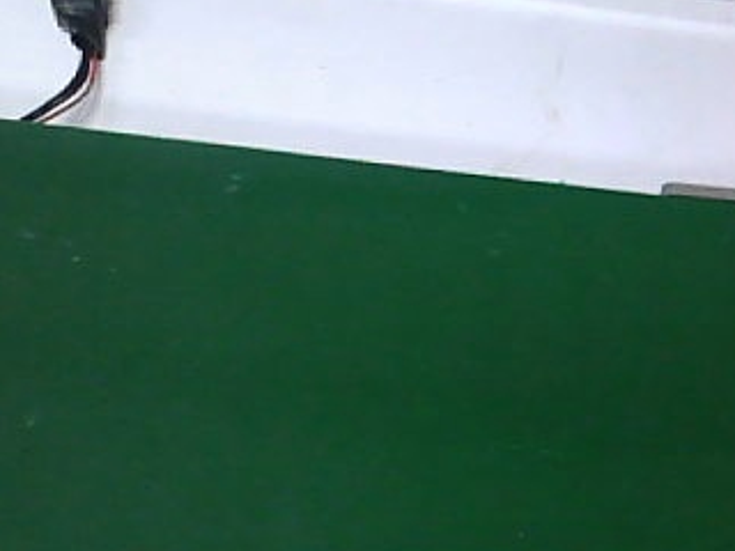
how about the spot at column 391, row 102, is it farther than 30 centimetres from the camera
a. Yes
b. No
a
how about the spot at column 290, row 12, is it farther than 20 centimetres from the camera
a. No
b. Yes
b
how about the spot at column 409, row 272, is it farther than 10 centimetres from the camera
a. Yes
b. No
a
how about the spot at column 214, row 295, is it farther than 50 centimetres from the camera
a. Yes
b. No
b
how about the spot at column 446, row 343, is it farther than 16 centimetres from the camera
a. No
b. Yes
b
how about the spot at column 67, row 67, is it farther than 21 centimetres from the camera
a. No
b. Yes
b
